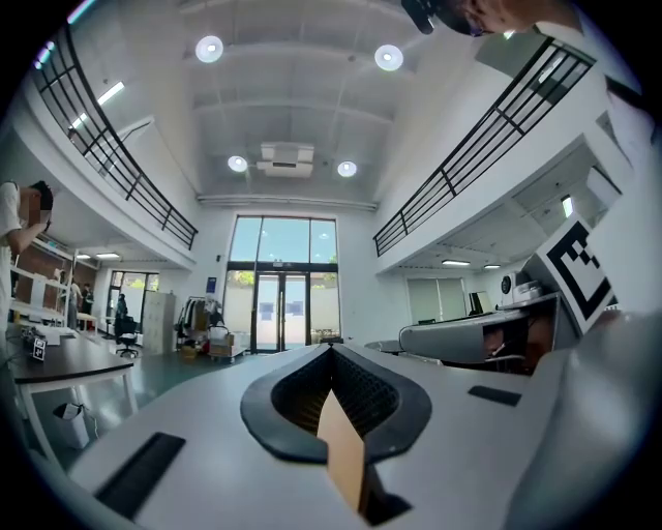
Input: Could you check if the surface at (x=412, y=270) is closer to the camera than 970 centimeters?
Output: Yes
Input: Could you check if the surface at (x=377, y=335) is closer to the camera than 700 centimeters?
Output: Yes
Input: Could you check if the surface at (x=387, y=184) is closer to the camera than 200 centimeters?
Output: No
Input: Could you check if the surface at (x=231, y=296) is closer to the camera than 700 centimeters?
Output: Yes
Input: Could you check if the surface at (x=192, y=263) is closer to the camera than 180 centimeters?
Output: No
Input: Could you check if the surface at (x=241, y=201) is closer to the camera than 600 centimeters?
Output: Yes
